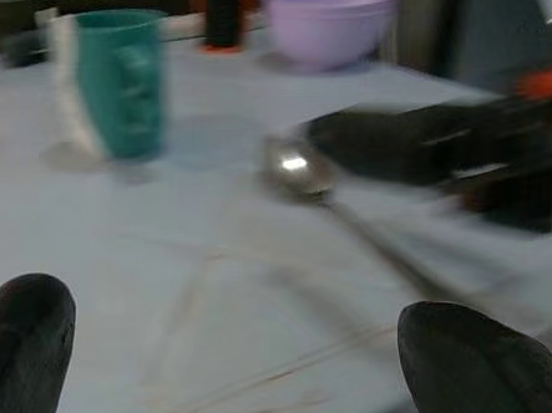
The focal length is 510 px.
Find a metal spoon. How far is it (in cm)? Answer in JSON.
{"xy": [299, 169], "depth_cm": 31.7}
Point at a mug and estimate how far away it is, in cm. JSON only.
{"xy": [107, 51], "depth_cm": 31.5}
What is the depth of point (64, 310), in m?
0.097
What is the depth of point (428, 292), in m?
0.248
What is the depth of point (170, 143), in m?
0.407
